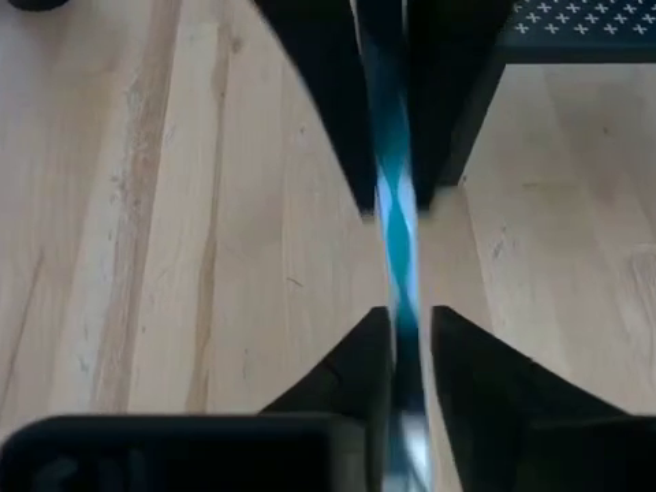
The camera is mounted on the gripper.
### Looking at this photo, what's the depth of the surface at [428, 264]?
Roughly 31.0 cm.

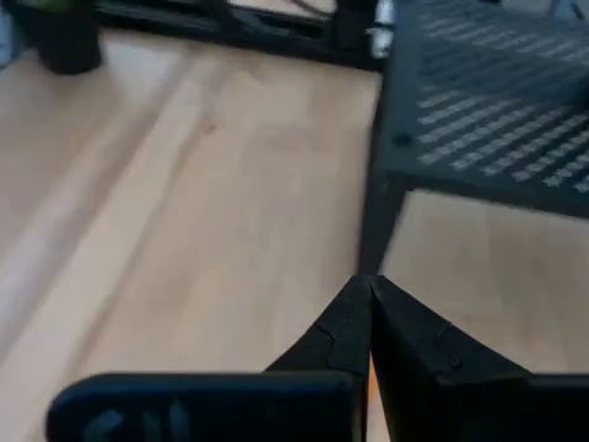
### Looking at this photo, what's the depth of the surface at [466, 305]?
Roughly 29.6 cm.

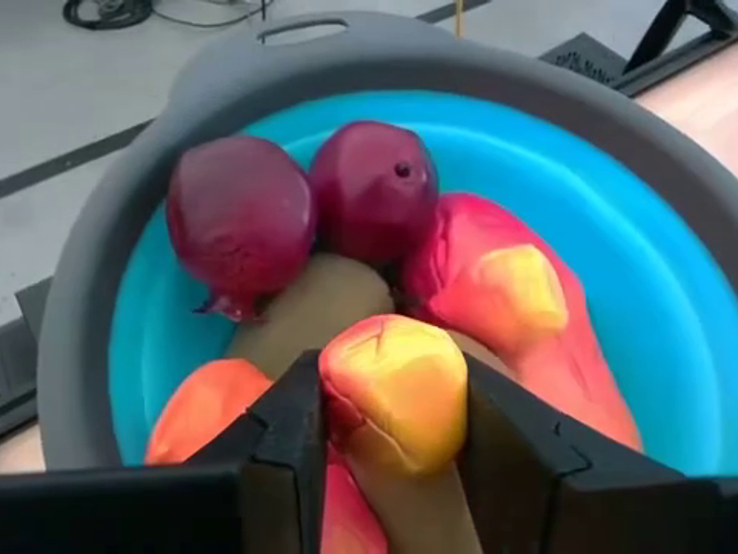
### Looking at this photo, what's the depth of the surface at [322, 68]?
Roughly 17.4 cm.

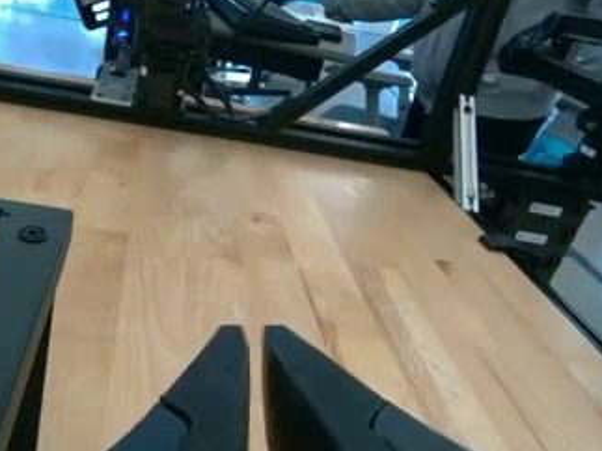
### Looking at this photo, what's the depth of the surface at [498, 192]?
Roughly 86.0 cm.

